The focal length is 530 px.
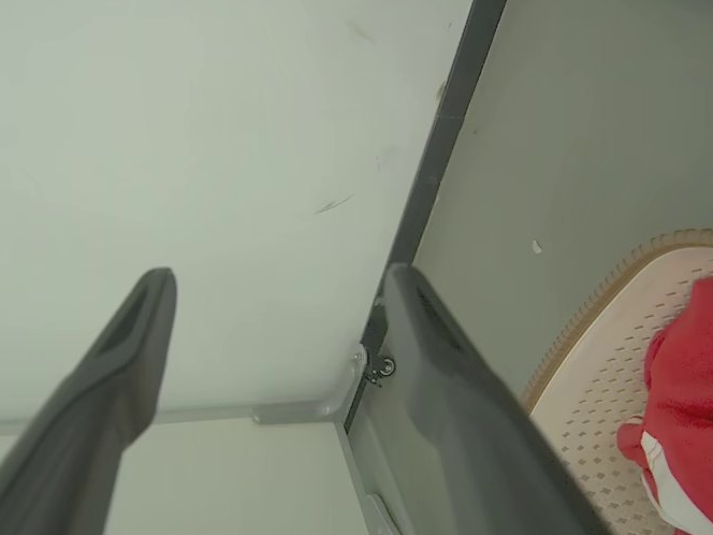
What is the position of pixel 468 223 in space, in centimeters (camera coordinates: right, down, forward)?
(15.4, -6.1, 79.7)

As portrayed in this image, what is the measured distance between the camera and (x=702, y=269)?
1.247 feet

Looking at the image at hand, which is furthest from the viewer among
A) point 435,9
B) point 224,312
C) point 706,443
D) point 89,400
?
point 224,312

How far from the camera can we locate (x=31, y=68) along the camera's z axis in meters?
0.55

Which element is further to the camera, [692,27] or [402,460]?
[402,460]

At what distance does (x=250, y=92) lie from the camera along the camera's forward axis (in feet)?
2.17

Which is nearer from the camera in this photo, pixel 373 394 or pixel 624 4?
pixel 624 4

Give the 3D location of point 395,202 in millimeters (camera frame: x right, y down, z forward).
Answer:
(58, -100, 857)

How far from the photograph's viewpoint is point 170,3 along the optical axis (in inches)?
22.16

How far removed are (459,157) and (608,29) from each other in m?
0.27

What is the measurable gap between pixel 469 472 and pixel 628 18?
596 millimetres

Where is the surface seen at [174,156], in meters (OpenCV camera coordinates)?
(-0.239, -0.148, 0.678)

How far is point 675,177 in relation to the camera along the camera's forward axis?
0.52m

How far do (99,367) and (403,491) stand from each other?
3.323ft

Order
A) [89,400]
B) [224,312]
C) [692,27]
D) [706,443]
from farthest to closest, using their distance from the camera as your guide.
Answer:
[224,312], [692,27], [706,443], [89,400]

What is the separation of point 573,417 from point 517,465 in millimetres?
452

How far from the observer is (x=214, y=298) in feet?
2.81

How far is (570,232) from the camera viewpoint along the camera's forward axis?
2.061 feet

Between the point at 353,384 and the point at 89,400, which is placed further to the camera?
the point at 353,384

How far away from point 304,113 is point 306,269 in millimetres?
273

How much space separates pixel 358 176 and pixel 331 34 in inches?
8.38

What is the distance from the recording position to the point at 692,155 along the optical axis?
19.93 inches

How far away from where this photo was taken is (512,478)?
0.234 feet
